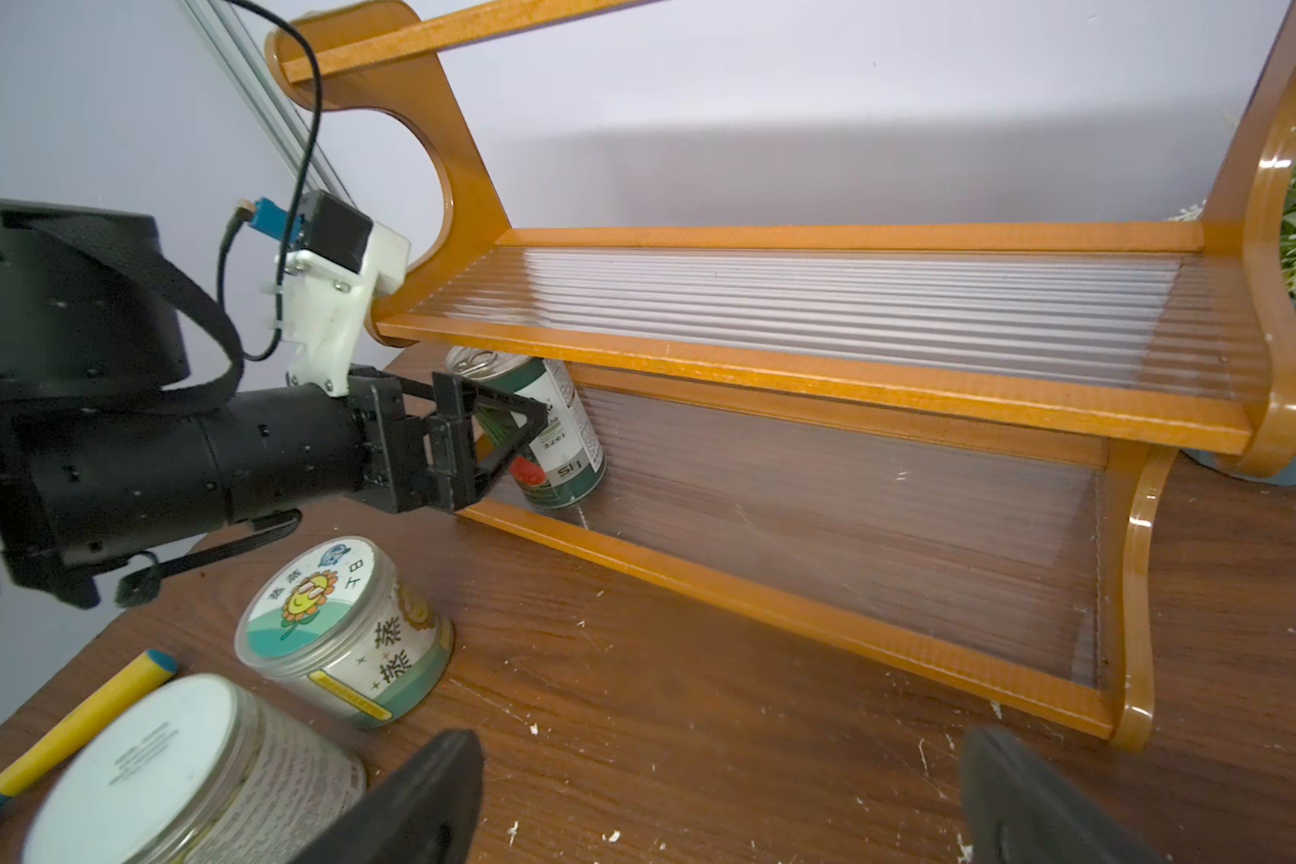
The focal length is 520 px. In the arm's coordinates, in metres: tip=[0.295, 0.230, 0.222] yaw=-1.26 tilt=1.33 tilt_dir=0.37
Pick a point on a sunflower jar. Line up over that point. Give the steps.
Sunflower jar: pixel (345, 632)
Where the gripper would land: below the picture
Gap right in the picture ≈ -0.233 m
Gap up in the picture ≈ 0.122 m
Picture right, in the arm's axes = (cos(yaw), sin(yaw)) = (cos(-1.26), sin(-1.26)) = (0.306, -0.952)
Picture up, in the arm's axes = (-sin(yaw), cos(yaw)) = (0.952, 0.306)
Move = gap right * picture right + gap up * picture up = -0.233 * (0.306, -0.952) + 0.122 * (0.952, 0.306) = (0.045, 0.259) m
Goal = tip + move = (0.295, 0.230) + (0.045, 0.259) = (0.340, 0.489) m
Length of the move = sqrt(0.045^2 + 0.259^2) = 0.263 m
Lined up before moving (within 0.02 m)? 0.263 >= 0.02, so no
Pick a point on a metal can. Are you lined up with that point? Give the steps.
Metal can: pixel (548, 435)
Where the gripper would land: below the picture
Gap right in the picture ≈ -0.137 m
Gap up in the picture ≈ 0.254 m
Picture right, in the arm's axes = (cos(yaw), sin(yaw)) = (cos(-1.26), sin(-1.26)) = (0.306, -0.952)
Picture up, in the arm's axes = (-sin(yaw), cos(yaw)) = (0.952, 0.306)
Move = gap right * picture right + gap up * picture up = -0.137 * (0.306, -0.952) + 0.254 * (0.952, 0.306) = (0.200, 0.208) m
Goal = tip + move = (0.295, 0.230) + (0.200, 0.208) = (0.495, 0.438) m
Length of the move = sqrt(0.200^2 + 0.208^2) = 0.289 m
Lined up (within 0.02 m)? 0.289 >= 0.02, so no
